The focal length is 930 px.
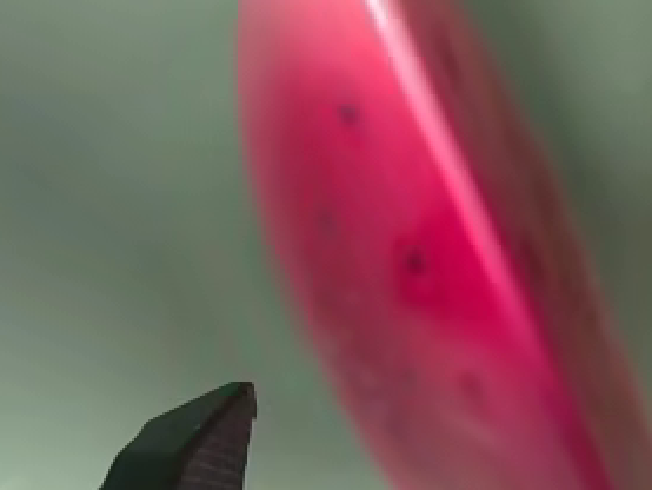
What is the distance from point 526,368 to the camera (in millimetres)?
99

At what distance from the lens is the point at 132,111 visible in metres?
0.15

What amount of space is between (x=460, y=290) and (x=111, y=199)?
0.230ft

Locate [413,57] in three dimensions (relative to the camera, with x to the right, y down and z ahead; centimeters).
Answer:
(1.0, -2.0, 10.3)

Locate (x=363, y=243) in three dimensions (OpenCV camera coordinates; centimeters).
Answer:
(0.5, 0.0, 11.2)

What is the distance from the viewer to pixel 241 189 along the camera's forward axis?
0.15 metres

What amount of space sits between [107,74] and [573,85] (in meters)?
0.07

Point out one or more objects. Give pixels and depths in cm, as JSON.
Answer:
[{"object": "wedge", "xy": [467, 359], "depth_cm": 10.3}]

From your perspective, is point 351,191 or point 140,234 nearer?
point 351,191

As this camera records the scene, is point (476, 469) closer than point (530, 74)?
Yes

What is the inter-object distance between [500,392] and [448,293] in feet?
0.04

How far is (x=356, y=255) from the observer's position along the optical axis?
0.11 metres

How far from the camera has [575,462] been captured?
10.0 centimetres

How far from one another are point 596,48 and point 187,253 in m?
0.07

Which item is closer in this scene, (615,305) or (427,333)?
(427,333)

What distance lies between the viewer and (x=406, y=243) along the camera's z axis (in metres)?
0.11

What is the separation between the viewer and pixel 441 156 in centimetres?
10.1

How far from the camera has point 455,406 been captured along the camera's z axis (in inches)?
4.20
